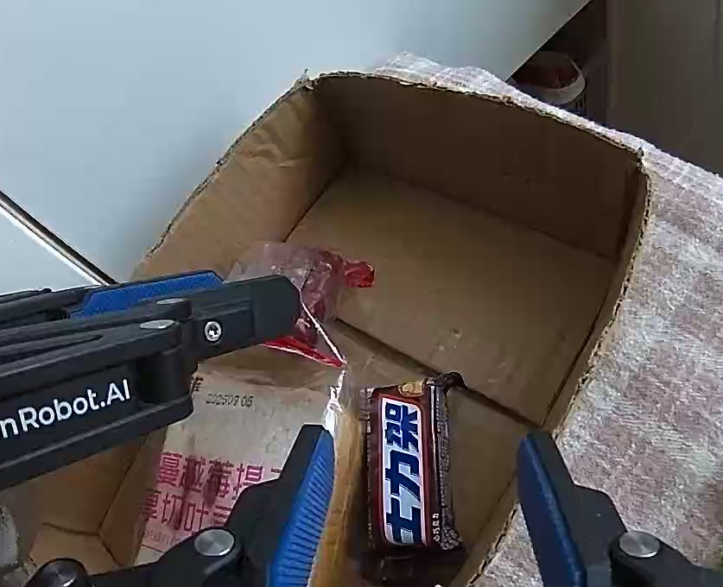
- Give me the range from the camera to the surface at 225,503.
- 16.7cm
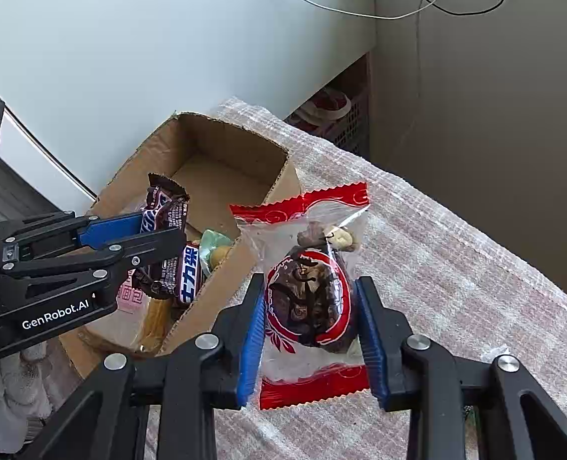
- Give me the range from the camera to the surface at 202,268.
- 26.0cm
